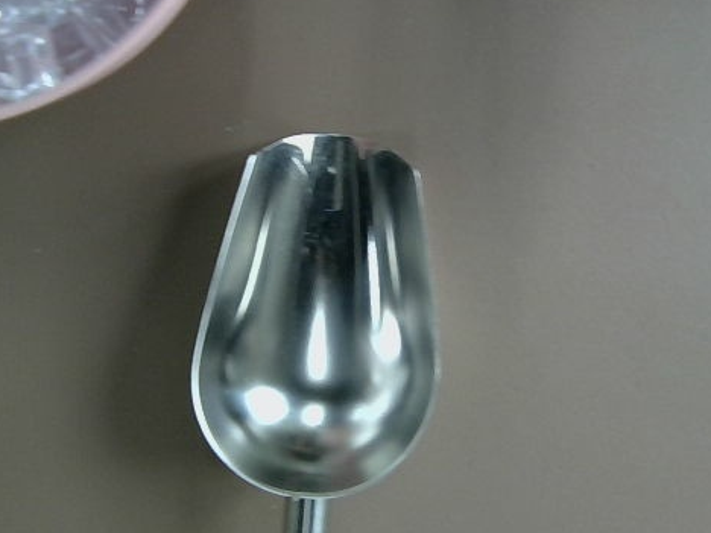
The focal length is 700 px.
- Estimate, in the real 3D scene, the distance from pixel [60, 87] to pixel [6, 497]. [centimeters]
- That's roughly 21.4 centimeters.
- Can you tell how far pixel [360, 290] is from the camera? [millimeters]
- It's about 297 millimeters away.
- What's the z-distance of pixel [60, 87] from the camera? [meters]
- I'd estimate 0.206 meters.
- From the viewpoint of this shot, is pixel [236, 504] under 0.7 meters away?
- yes
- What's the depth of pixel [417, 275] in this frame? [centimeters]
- It's about 29.5 centimeters away.
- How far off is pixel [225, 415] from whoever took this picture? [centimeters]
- It's 28.0 centimeters away.
